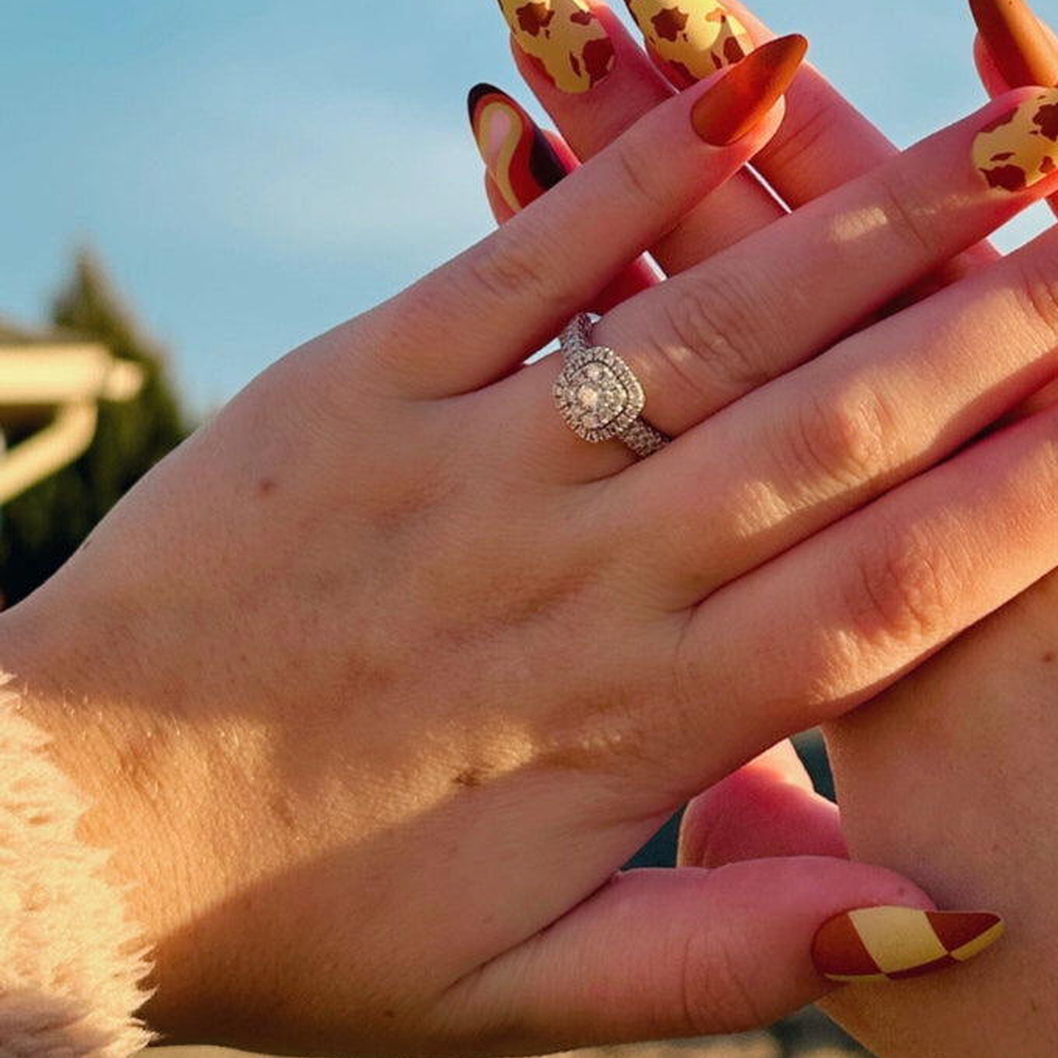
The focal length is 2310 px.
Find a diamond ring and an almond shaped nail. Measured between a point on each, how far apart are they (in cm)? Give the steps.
Diamond ring: pixel (601, 392), depth ≈ 27.6 cm
Almond shaped nail: pixel (900, 943), depth ≈ 25.7 cm
Offset across the image ≈ 7.1 cm
Depth offset = 27.6 - 25.7 = 1.9 cm
Distance = √(offset across the image² + depth offset²) = √(7.1² + 1.9²) = 7.3 cm
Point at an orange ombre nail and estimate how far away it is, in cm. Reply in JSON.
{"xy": [1010, 30], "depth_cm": 27.9}
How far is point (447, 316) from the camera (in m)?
0.28
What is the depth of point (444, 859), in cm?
26.8
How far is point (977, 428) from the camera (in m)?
0.28
